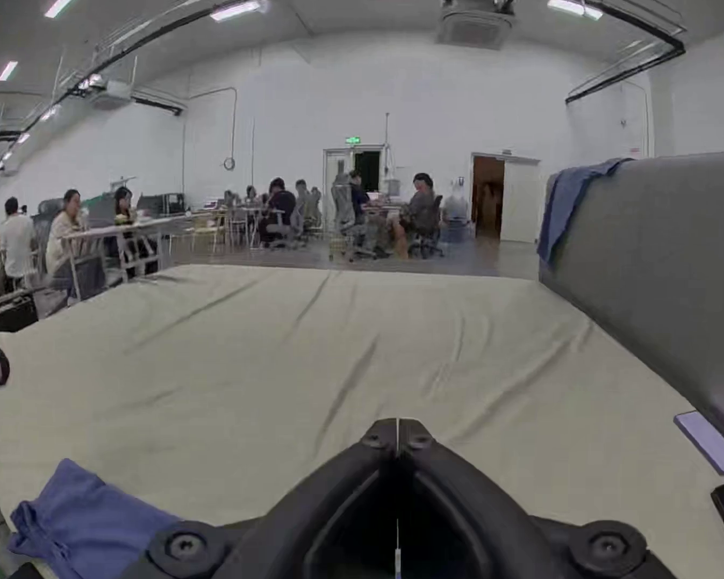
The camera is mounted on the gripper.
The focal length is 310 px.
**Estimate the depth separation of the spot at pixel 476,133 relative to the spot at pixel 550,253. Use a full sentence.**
Relative to the spot at pixel 550,253, the spot at pixel 476,133 is further back by 5.15 m.

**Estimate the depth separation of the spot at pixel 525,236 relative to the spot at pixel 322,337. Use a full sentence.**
Relative to the spot at pixel 322,337, the spot at pixel 525,236 is further back by 5.89 m.

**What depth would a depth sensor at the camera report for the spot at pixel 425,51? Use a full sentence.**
Seen from the camera, the spot at pixel 425,51 lies at a depth of 5.79 m.

